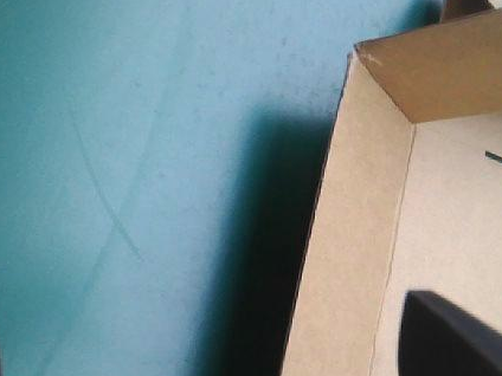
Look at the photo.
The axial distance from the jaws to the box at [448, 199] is 239 mm.
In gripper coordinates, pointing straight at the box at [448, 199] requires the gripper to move down.
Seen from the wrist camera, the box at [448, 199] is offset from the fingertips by 161 mm to the right.
